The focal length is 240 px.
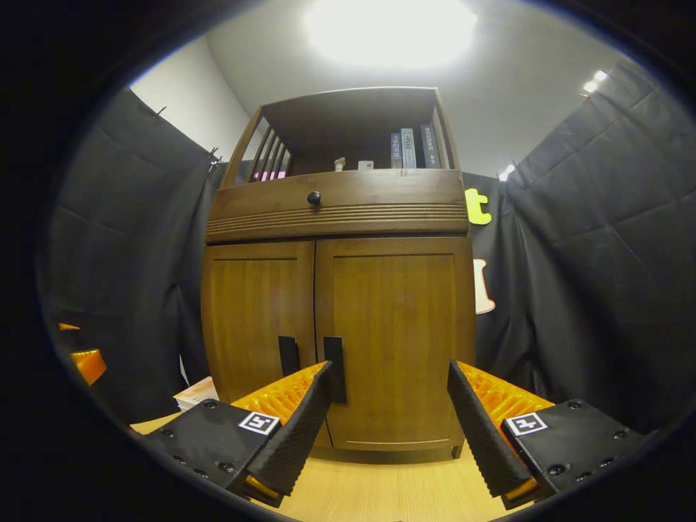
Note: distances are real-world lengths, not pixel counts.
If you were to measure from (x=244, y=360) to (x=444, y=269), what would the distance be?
43.2 cm

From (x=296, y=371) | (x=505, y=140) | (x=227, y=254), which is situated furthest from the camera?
(x=505, y=140)

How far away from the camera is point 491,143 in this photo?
1.322 meters

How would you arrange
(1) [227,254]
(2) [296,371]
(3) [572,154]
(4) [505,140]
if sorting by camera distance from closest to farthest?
(2) [296,371] < (1) [227,254] < (3) [572,154] < (4) [505,140]

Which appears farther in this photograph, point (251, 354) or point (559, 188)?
point (559, 188)

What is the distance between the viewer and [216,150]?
1.197 metres

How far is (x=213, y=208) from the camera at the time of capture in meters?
0.479

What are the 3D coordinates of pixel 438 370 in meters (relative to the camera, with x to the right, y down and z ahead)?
(0.146, 0.215, 0.337)

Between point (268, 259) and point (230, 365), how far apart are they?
0.267 m

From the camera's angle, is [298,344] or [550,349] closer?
[298,344]

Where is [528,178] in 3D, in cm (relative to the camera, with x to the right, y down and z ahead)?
(96.2, -54.0, 93.1)

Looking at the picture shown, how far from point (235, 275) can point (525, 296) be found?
1226 mm

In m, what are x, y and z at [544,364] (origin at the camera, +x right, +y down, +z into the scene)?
(0.859, 0.542, 0.674)

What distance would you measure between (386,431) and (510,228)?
1309mm

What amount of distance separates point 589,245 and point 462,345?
0.754 metres

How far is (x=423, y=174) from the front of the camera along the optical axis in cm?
41.9

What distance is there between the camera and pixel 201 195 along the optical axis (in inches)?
41.71

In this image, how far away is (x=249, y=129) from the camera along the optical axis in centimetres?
57.8

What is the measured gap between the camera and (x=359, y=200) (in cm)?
42.2

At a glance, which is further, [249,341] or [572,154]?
[572,154]

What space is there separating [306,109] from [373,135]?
0.278 metres

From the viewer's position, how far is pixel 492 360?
96.8 centimetres

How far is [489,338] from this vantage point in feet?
3.266
